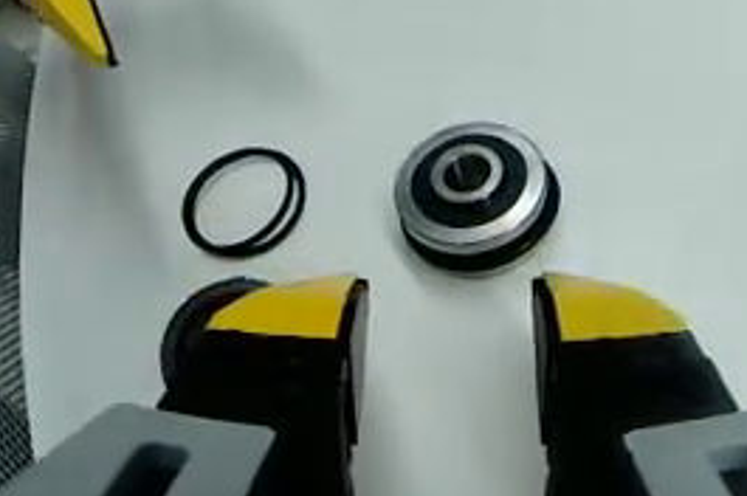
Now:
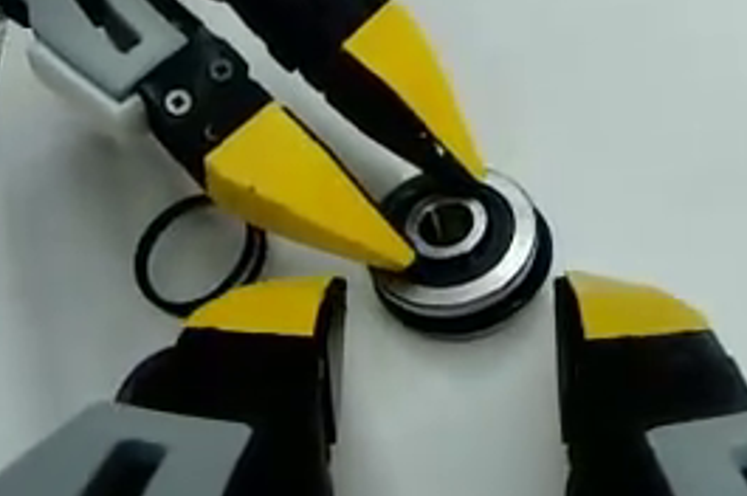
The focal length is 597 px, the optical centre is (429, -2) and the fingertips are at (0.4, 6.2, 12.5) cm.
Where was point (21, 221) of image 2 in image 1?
[70, 177]
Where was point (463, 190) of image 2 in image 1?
[483, 142]
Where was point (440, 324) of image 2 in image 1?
[456, 261]
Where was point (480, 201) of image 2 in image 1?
[497, 153]
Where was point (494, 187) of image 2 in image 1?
[510, 142]
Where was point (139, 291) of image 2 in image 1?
[186, 236]
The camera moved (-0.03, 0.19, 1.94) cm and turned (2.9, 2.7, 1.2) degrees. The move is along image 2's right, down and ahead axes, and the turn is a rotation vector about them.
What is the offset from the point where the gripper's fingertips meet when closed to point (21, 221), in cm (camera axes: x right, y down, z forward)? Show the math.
In image 1: (70, 177)
Lens distortion: too large to triangulate
Estimated depth ≈ 18.3 cm
Right of the camera ≈ -16.1 cm
Down from the camera ≈ 8.8 cm
From the fingertips = (right, down, depth) - fingertips = (-16.1, 8.8, 18.3) - (0.4, 6.2, 12.5) = (-16.5, 2.6, 5.8) cm
Between the fingers? no
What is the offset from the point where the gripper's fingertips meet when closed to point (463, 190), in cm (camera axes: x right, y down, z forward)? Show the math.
In image 1: (483, 142)
Lens distortion: too large to triangulate
Estimated depth ≈ 13.8 cm
Right of the camera ≈ 0.8 cm
Down from the camera ≈ 4.6 cm
From the fingertips = (right, down, depth) - fingertips = (0.8, 4.6, 13.8) - (0.4, 6.2, 12.5) = (0.4, -1.6, 1.3) cm
Between the fingers? maybe
